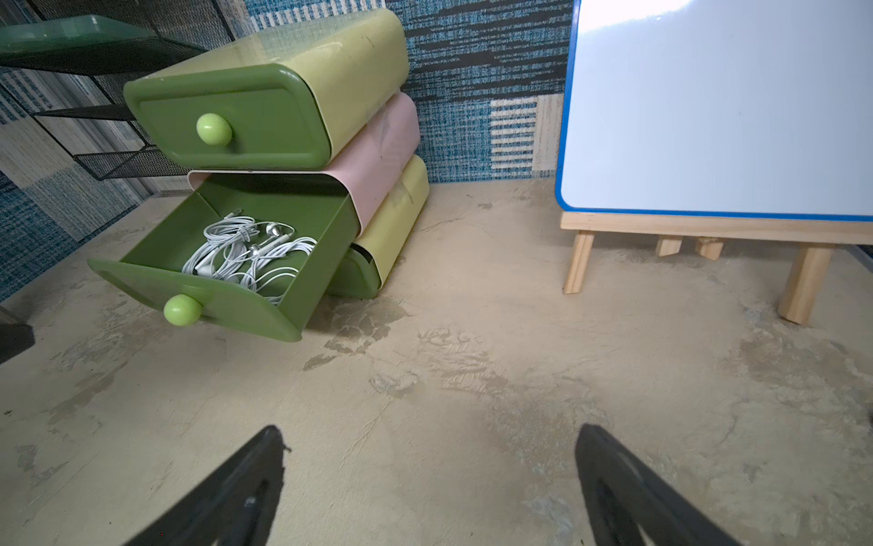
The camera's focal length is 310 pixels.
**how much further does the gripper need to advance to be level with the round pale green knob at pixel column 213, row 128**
21.3 cm

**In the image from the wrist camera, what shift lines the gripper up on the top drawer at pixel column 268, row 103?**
left by 12.9 cm, then up by 9.0 cm

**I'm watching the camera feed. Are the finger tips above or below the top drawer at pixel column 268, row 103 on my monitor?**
below

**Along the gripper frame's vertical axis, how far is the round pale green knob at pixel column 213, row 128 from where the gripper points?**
up by 7.3 cm

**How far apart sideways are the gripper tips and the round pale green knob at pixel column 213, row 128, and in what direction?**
left by 18.3 cm

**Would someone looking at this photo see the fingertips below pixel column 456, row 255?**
yes

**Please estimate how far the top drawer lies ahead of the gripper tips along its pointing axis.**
20.4 cm

